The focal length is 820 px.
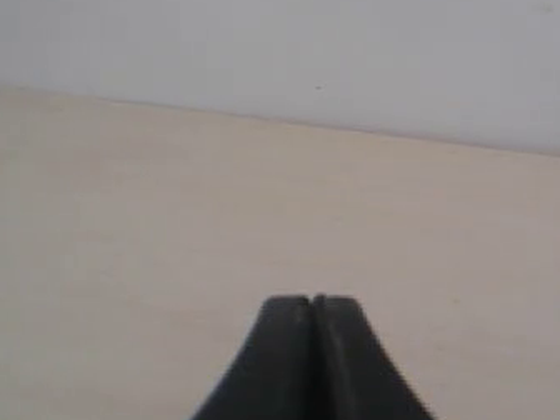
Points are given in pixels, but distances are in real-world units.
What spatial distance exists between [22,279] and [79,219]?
0.229 feet

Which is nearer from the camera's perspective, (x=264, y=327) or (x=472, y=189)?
(x=264, y=327)

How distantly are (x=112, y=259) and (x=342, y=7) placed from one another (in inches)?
10.48

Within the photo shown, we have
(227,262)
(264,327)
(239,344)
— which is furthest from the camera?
(227,262)

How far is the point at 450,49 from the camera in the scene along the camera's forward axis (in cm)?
63.4

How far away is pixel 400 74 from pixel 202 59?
0.164 metres

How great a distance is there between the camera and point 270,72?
671mm

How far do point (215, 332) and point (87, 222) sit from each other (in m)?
0.138

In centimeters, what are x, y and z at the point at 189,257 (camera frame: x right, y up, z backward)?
(-5.6, -2.9, -51.6)

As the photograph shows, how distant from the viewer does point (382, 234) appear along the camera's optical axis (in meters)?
0.554

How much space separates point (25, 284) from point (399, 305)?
0.217 metres

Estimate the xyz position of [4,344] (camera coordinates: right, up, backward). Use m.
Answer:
(-0.143, -0.069, -0.442)

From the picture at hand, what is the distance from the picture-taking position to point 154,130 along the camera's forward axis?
0.663 metres

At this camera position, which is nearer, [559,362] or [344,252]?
[559,362]

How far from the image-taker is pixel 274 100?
68.6 centimetres

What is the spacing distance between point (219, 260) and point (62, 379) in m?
0.128

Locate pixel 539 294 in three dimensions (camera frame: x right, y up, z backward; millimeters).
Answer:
(159, -51, -506)

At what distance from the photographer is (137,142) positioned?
2.115 ft

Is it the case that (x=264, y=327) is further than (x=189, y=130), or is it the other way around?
(x=189, y=130)

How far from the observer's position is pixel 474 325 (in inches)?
18.72

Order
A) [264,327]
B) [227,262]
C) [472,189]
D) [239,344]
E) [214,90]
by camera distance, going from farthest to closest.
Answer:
[214,90], [472,189], [227,262], [239,344], [264,327]

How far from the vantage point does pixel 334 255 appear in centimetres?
52.7

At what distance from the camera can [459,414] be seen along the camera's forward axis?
0.417 m
